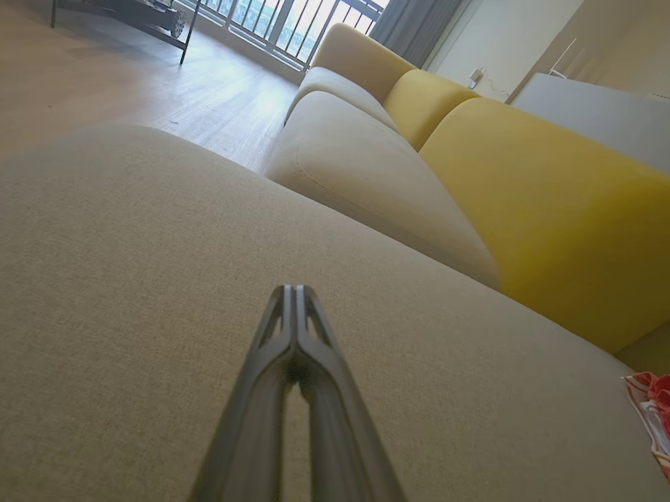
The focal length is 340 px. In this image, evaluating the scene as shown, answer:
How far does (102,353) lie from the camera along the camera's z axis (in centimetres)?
16.3

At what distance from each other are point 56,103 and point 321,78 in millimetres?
1417

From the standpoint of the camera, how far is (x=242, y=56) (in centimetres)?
333.2

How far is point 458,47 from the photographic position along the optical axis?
9.171ft

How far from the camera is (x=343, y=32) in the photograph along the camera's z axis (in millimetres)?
2652

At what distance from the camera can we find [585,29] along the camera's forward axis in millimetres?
1669

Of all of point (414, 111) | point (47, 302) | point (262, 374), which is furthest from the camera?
point (414, 111)

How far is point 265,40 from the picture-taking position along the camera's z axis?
11.656 ft

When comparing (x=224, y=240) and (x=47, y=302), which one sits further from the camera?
(x=224, y=240)

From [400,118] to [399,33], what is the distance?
5.880ft

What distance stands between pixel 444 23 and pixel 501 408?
390.5cm

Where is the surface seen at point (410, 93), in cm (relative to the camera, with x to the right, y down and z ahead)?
(46.6, -99.1, 224.9)

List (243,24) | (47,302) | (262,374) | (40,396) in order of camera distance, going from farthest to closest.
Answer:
(243,24) → (47,302) → (40,396) → (262,374)

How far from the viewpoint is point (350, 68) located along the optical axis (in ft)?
8.94

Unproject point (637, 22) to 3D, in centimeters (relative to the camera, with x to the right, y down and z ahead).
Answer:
(132.7, -100.5, 160.4)

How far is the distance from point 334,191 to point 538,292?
1.636 feet

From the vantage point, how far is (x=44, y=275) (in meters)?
0.18

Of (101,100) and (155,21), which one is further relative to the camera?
(155,21)

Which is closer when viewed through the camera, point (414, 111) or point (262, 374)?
point (262, 374)

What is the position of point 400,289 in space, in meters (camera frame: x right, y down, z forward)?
(0.069, 0.042, 0.374)

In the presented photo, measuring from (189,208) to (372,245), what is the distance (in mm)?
226

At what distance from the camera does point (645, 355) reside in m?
0.81

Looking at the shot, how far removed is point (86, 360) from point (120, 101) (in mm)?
1429
